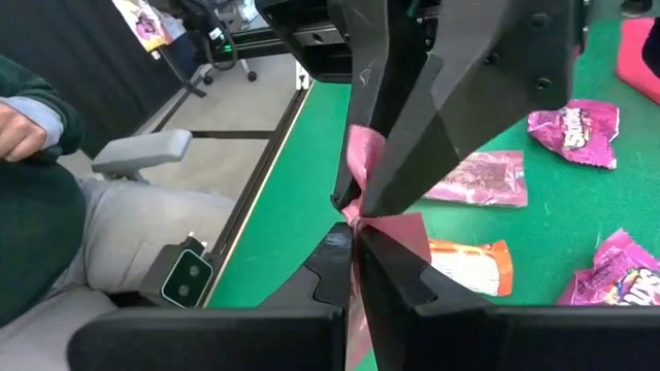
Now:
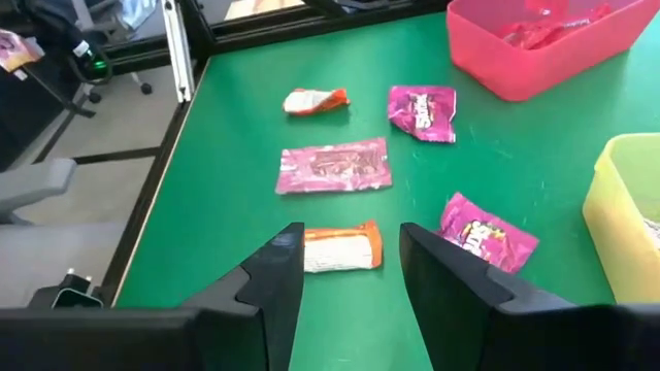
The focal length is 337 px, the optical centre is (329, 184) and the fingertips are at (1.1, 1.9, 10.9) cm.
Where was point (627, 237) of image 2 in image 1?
out of view
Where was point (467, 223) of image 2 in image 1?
[632, 269]
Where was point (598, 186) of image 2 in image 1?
out of view
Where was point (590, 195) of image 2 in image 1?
out of view
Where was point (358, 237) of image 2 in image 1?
[484, 258]
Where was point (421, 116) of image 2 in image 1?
[572, 133]
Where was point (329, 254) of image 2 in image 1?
[450, 270]
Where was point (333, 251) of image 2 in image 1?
[454, 268]
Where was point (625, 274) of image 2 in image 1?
out of view
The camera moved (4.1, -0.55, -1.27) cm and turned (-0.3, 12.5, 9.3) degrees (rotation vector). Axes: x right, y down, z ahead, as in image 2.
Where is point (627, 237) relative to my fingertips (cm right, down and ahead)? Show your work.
In image 1: out of view, so can't triangulate
Depth by eye ≈ 20.0 cm
Right of the camera ≈ 17.9 cm
Down from the camera ≈ 3.2 cm
From the fingertips = (right, down, depth) - fingertips = (17.9, 3.2, 20.0) - (1.1, 1.9, 10.9) = (16.8, 1.3, 9.1) cm
Between the fingers? no
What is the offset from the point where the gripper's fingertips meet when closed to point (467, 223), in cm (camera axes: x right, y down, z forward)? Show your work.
In image 1: (632, 269)
Lens distortion: small
Without the rotation = (632, 269) rotated by (0.3, -12.5, -9.3) degrees = (527, 217)
Parallax in x = 527 - 467 = 60 px
Pixels from centre = 527 - 329 = 198 px
Depth = (focal length × move right - pixels from centre × move ahead) / parallax = (337 × 4.1 - 198 × (-1.27)) / 60 = (1381.7 - (-251.46)) / 60 = 1633.16 / 60 = 27.2 cm
Right of the camera = (x - centre x) × depth / focal length = (467 - 329) × 27.2 / 337 = 11.1 cm
Down from the camera = (y - centre y) × depth / focal length = (223 - 184) × 27.2 / 337 = 3.1 cm
From the fingertips = (right, down, depth) - fingertips = (11.1, 3.1, 27.2) - (1.1, 1.9, 10.9) = (10.0, 1.2, 16.3) cm
Between the fingers? no
